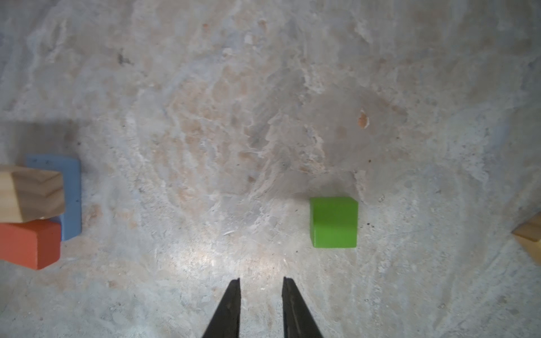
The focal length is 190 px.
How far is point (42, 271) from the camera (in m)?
0.17
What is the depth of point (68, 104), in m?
0.15
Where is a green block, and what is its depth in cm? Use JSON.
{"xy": [333, 211], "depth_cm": 12.8}
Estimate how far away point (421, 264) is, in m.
0.14
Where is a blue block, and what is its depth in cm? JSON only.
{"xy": [66, 164], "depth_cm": 14.4}
